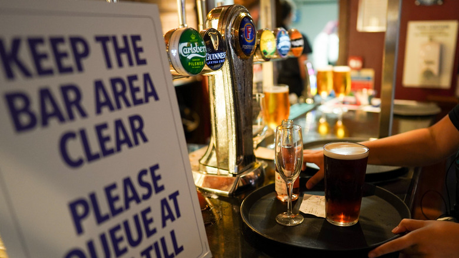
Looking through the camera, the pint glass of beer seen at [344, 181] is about 86.8cm away.
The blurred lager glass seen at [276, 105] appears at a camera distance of 132.2cm.
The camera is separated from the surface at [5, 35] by 59.4cm.
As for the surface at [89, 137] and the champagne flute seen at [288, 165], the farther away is the champagne flute seen at [288, 165].
